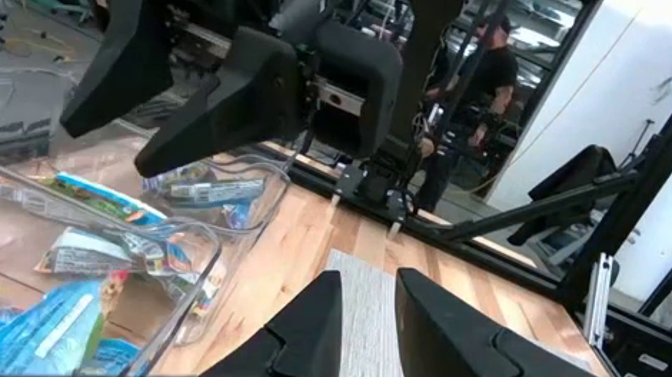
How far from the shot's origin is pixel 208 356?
0.329 metres

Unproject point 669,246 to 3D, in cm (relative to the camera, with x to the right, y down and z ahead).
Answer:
(210.6, 36.6, 290.7)

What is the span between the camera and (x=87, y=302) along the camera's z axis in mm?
235

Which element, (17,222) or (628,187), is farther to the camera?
(628,187)

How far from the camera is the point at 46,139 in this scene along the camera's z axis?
0.477 m

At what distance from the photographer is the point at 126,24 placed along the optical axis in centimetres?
21.9

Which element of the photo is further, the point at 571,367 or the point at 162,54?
the point at 162,54

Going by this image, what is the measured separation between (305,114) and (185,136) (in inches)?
2.27

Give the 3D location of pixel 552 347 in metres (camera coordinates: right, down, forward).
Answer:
(0.278, 0.205, 0.585)

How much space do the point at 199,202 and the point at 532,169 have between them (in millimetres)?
3376

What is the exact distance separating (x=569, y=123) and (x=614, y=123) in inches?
11.59

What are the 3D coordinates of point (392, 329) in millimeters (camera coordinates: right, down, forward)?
(58, 145, 469)

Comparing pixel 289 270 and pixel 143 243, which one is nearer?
pixel 143 243

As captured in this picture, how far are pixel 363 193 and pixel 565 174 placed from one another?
2.372 metres

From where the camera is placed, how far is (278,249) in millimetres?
528

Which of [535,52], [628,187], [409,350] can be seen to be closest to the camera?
[409,350]

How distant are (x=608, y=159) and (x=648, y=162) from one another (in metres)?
2.279

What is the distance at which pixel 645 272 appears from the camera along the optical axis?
3.011 m

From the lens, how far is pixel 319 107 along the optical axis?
0.725 feet

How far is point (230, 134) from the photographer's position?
0.210 metres

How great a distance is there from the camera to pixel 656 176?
67.3cm

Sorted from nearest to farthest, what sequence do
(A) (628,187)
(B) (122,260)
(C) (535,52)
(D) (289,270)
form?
(B) (122,260)
(D) (289,270)
(A) (628,187)
(C) (535,52)

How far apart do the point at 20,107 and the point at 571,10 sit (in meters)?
3.423
